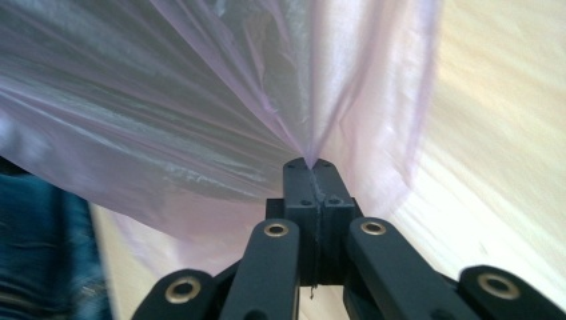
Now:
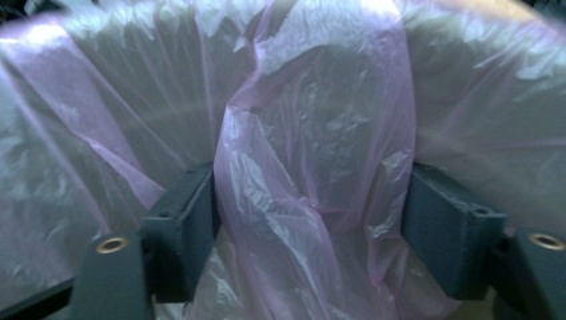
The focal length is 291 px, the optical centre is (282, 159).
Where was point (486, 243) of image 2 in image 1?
on the gripper
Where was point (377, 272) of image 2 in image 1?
out of view
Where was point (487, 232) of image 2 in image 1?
on the gripper
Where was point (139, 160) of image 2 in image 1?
out of view
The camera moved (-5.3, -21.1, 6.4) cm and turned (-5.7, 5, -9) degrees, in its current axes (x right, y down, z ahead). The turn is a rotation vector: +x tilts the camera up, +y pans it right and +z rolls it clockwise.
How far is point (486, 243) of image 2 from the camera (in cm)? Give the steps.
Match in image 1: it moves with the camera, so can't triangulate
Depth ≈ 6.8 cm
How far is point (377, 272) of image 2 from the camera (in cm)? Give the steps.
Match in image 1: out of view, so can't triangulate
Depth ≈ 10.9 cm
